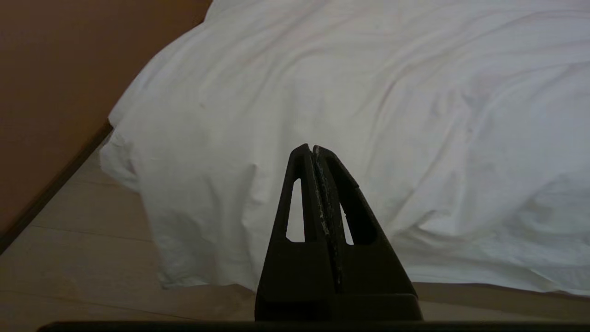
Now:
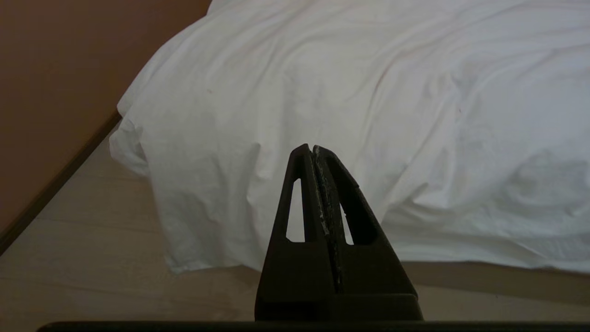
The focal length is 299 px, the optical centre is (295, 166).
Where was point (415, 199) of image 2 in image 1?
[422, 225]
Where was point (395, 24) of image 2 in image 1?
[401, 35]
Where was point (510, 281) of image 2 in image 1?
[517, 299]
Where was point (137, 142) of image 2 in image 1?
[127, 157]
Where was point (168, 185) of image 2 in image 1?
[160, 203]
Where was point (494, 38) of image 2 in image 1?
[506, 50]
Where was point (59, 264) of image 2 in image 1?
[50, 275]
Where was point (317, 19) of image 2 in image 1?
[319, 30]
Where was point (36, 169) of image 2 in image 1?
[29, 176]
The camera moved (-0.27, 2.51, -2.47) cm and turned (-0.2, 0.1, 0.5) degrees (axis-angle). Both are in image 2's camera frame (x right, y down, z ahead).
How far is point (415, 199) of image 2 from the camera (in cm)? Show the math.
Match in image 1: (422, 225)
Lens distortion: small
With the camera's turn undone = (422, 225) rotated by (0.2, -0.1, -0.5) degrees = (422, 223)
Shift in y = 223 - 199 = 24 px
Pixels from centre = 223 - 166 = 57 px
Depth = (focal length * move down - pixels from centre * move ahead) / shift = (299 * 2.51 - 57 * (-2.47)) / 24 = (750.49 - (-140.79)) / 24 = 891.28 / 24 = 37.1 cm
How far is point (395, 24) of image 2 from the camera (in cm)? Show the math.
Match in image 1: (401, 35)
Lens distortion: small
With the camera's turn undone = (401, 35) rotated by (0.2, -0.1, -0.5) degrees = (399, 33)
Shift in y = 33 - 24 = 9 px, too small to triangulate
Depth ≈ 44.7 cm
